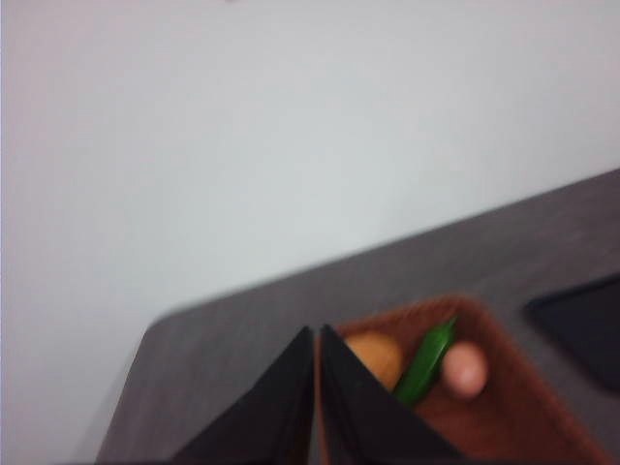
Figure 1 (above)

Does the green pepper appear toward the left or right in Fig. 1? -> right
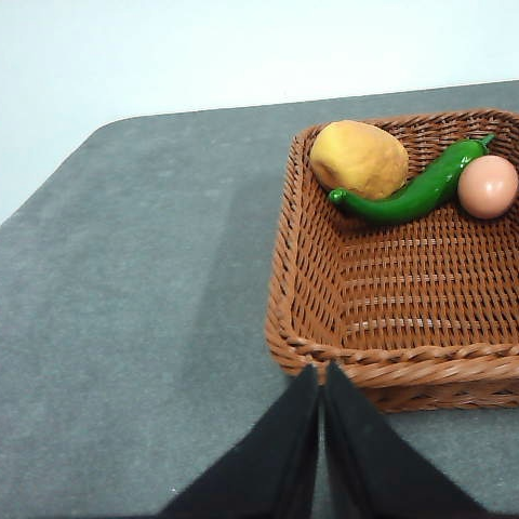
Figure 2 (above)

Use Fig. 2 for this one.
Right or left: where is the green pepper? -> right
